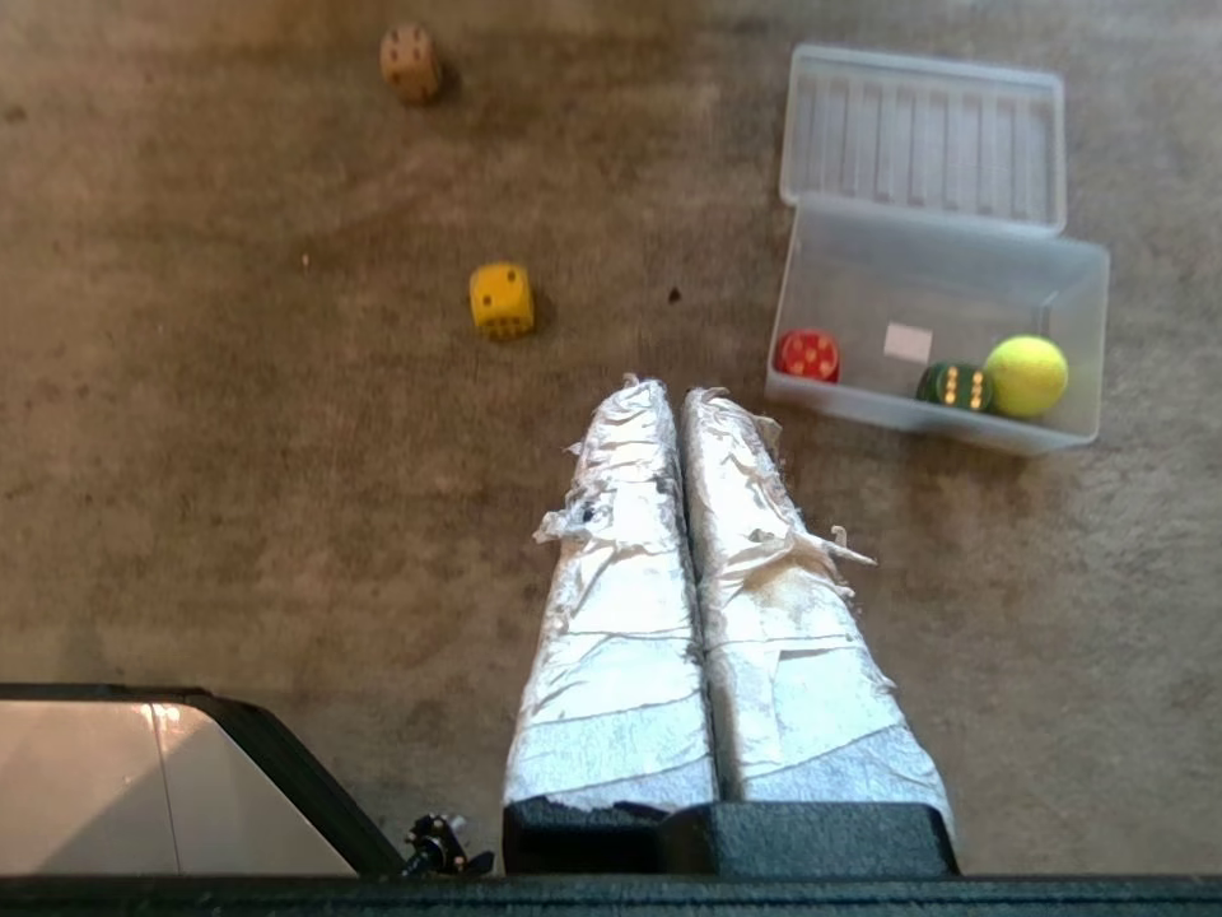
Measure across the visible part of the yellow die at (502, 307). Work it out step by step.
Actual size ≈ 6.3 cm
Edge pixels: (496, 264), (507, 337)
Apparent size = √((507 - 496)² + (337 - 264)²) = 74 px
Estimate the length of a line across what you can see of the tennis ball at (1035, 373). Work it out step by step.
Actual size ≈ 5.8 cm
Edge pixels: (993, 384), (1067, 366)
Apparent size = √((1067 - 993)² + (384 - 366)²) = 76 px
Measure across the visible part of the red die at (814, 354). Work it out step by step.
Actual size ≈ 5.3 cm
Edge pixels: (777, 347), (839, 359)
Apparent size = √((839 - 777)² + (359 - 347)²) = 63 px
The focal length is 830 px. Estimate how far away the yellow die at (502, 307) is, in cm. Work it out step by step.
Distance = focal length · actual size / apparent size = 830 · 6.3 / 74 = 70.7 cm
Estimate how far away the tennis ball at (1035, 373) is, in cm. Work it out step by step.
Distance = focal length · actual size / apparent size = 830 · 5.8 / 76 = 63.3 cm
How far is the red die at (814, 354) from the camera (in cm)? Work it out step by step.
Distance = focal length · actual size / apparent size = 830 · 5.3 / 63 = 69.8 cm
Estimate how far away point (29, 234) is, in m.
0.79
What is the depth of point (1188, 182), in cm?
78.8
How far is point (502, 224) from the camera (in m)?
0.78
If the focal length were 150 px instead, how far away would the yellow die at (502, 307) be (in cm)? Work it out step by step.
Distance = focal length · actual size / apparent size = 150 · 6.3 / 74 = 12.8 cm
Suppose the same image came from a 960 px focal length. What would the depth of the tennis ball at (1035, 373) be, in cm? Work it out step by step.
Distance = focal length · actual size / apparent size = 960 · 5.8 / 76 = 73.3 cm
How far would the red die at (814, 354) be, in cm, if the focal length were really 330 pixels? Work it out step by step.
Distance = focal length · actual size / apparent size = 330 · 5.3 / 63 = 27.8 cm
